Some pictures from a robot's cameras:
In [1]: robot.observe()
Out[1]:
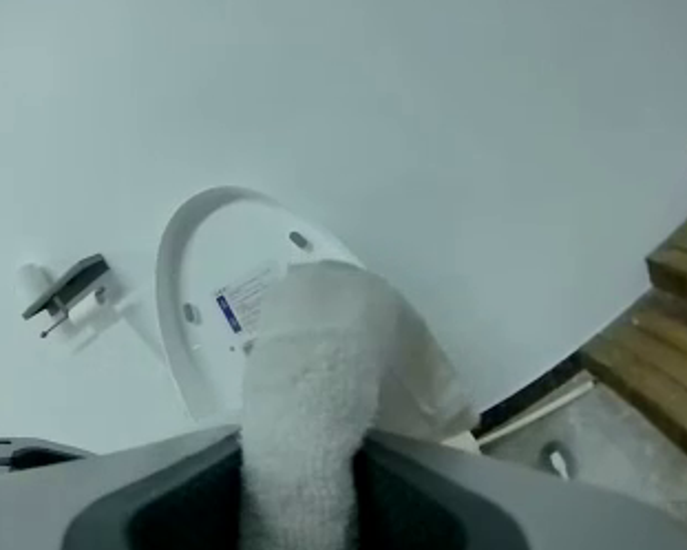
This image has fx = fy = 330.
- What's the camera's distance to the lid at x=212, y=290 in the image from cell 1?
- 0.624 metres
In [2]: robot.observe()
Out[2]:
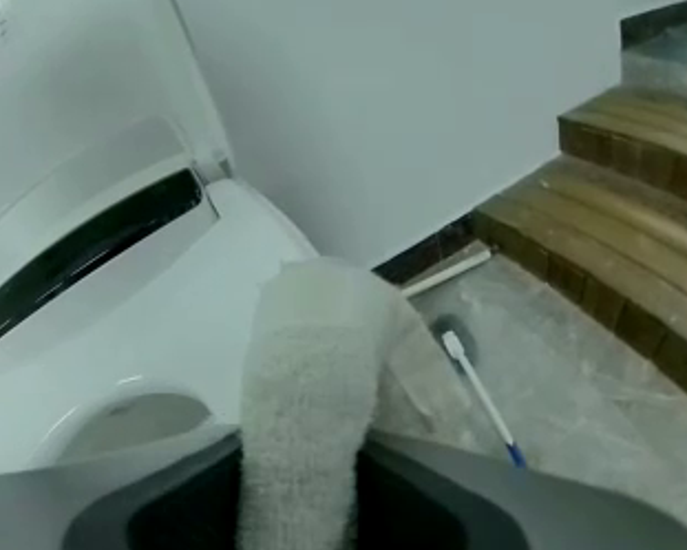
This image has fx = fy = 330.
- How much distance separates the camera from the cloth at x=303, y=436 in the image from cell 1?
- 0.083 metres
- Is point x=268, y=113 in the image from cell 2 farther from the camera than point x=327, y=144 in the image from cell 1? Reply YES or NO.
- NO
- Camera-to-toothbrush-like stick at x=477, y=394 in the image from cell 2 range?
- 0.553 metres
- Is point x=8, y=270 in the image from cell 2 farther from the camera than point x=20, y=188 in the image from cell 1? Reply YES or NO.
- NO
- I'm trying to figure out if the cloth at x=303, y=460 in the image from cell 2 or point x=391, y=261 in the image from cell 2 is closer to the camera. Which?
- the cloth at x=303, y=460 in the image from cell 2
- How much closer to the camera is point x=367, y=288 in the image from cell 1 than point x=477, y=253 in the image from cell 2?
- 0.692 metres
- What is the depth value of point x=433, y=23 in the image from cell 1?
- 0.673 metres
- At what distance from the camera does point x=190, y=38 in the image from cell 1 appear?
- 0.629 metres
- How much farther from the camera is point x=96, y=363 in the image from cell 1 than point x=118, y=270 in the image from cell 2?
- 0.586 metres
